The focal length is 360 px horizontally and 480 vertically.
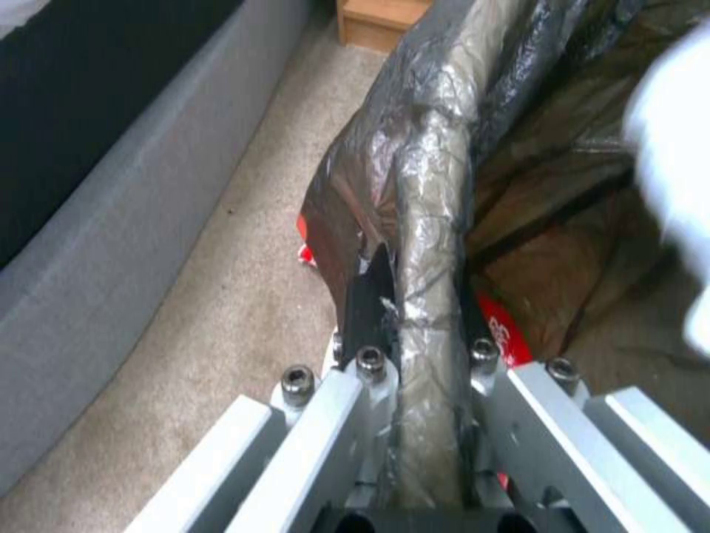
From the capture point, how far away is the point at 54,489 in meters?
0.47

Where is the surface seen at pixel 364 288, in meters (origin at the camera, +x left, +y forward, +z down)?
(-0.003, 0.118, 0.004)

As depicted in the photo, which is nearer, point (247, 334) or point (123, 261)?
point (123, 261)

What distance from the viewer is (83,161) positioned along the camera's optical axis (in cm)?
40.7

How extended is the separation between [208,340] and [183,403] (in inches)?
3.02

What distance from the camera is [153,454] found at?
1.603 ft

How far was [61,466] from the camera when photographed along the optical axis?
0.48m

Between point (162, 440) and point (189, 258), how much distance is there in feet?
0.76

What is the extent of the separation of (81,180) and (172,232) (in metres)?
0.16

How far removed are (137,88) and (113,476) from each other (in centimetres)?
38.4

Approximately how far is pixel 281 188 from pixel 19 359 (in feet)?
1.36

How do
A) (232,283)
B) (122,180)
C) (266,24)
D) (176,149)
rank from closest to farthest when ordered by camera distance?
(122,180)
(176,149)
(232,283)
(266,24)

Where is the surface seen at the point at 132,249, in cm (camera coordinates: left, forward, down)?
(30.7, 49.5, -2.3)

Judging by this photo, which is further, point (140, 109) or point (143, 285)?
point (143, 285)

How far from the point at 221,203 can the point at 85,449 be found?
353mm

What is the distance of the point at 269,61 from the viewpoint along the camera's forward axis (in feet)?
2.42

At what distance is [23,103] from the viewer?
33.8 centimetres

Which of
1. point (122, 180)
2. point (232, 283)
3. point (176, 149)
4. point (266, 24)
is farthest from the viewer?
point (266, 24)

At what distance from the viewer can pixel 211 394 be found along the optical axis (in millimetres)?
519

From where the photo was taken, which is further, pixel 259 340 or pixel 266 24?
pixel 266 24

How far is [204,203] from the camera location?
24.71 inches

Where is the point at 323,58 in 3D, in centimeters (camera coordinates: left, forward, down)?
(7.1, 84.1, -37.4)

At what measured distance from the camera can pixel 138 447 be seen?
1.615 feet
